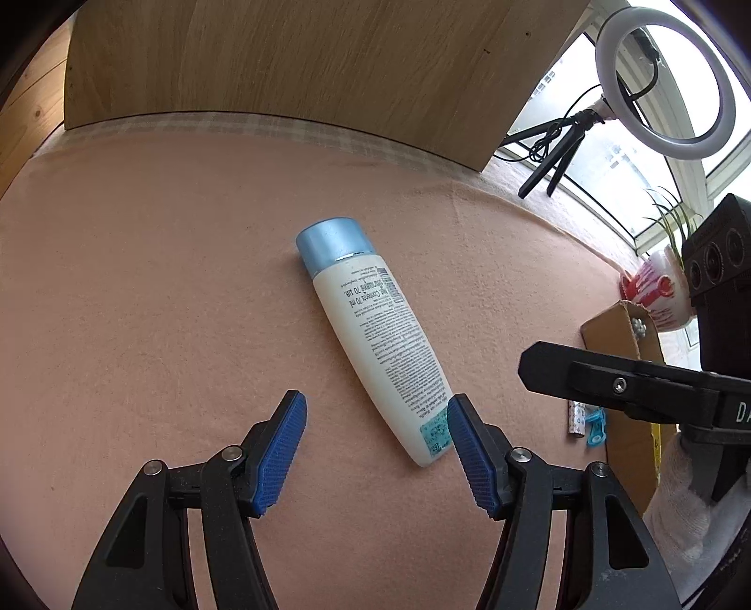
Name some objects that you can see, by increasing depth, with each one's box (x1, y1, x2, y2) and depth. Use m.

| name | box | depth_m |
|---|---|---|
| white bottle | [296, 218, 452, 467] | 0.137 |
| blue plastic clip | [585, 407, 606, 447] | 0.216 |
| black tripod | [500, 108, 605, 198] | 0.273 |

